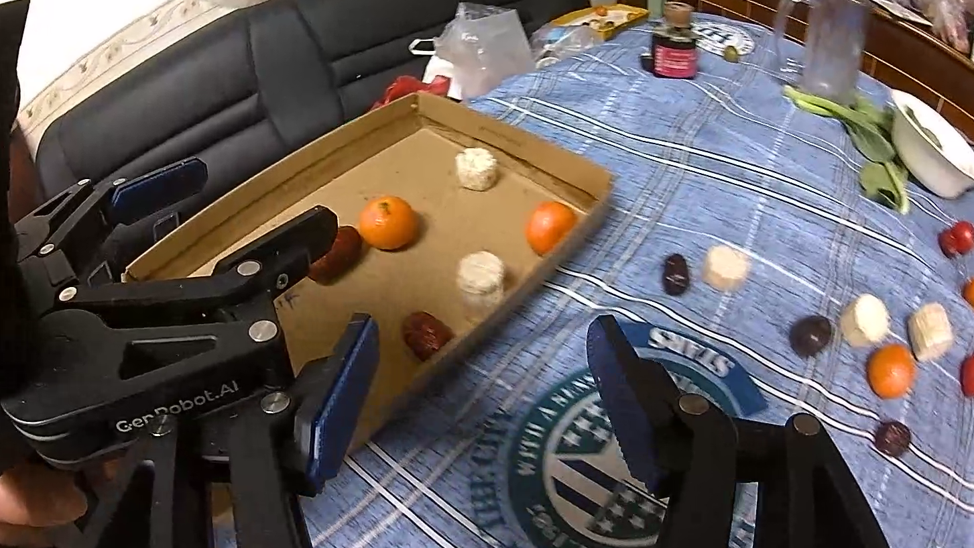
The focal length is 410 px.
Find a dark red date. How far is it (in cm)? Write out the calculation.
Location: (344, 254)
Edge pixels: (320, 284), (358, 232)
Apparent size = √((358 - 320)² + (284 - 232)²) = 64 px
Actual size ≈ 4.1 cm
Distance from the camera = focal length × actual size / apparent size = 410 × 4.1 / 64 = 26.3 cm
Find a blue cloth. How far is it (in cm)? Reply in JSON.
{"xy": [689, 167], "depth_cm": 30.3}
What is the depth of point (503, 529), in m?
0.145
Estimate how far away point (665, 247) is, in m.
0.250
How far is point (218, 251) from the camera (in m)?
0.278
